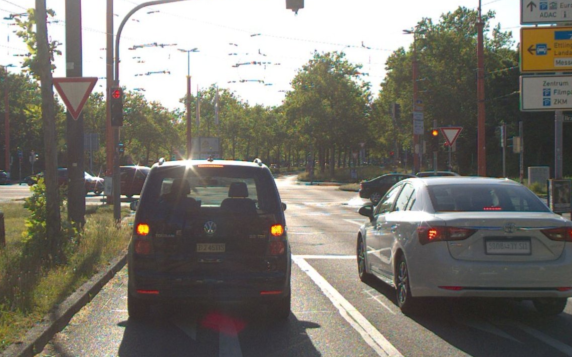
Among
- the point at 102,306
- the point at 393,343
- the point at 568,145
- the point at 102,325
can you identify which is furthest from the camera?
the point at 568,145

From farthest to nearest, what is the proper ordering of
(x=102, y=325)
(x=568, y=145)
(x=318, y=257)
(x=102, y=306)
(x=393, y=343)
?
(x=568, y=145)
(x=318, y=257)
(x=102, y=306)
(x=102, y=325)
(x=393, y=343)

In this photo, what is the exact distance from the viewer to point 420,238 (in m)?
8.74

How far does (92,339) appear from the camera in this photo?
288 inches

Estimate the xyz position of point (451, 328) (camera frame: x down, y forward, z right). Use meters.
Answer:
(1.43, 8.24, 1.64)

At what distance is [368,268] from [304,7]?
7.07 m

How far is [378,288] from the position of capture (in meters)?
11.1

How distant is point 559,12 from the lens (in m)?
23.0

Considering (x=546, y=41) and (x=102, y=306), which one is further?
(x=546, y=41)

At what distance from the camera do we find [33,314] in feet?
24.1

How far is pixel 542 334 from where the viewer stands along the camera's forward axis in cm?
790

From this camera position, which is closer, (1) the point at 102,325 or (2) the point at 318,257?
(1) the point at 102,325

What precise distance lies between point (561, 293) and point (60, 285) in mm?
5482

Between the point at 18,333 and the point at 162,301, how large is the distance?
1.96 m

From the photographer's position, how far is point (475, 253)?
8407 millimetres

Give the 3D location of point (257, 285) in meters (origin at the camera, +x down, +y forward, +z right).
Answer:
(1.00, 7.93, -0.28)

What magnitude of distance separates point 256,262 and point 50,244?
4.92 metres

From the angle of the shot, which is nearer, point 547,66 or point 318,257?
point 318,257

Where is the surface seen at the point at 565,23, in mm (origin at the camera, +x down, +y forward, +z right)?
(-4140, 23282, 7754)

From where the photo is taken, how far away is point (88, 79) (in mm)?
14209

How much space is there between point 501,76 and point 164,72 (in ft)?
157

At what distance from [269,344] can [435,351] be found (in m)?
1.45

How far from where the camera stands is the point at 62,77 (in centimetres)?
1442
